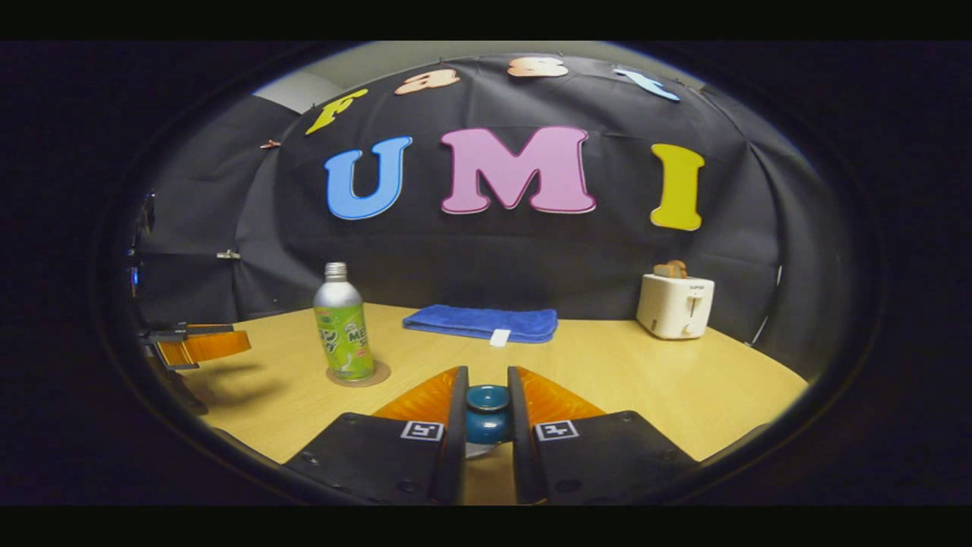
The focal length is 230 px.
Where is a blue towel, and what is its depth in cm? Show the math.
Location: (481, 321)
Edge pixels: (403, 320), (555, 326)
Size in pixels = sqrt((555 - 403)^2 + (326 - 320)^2) = 152 px
Real size: about 34.1 cm
Depth = focal length * real size / size in pixels = 230 * 34.1 / 152 = 51.6 cm
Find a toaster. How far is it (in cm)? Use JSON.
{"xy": [674, 304], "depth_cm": 34.9}
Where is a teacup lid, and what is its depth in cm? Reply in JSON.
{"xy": [487, 414], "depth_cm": 9.9}
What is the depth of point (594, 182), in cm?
42.8
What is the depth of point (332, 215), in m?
0.573
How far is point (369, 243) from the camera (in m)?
0.596
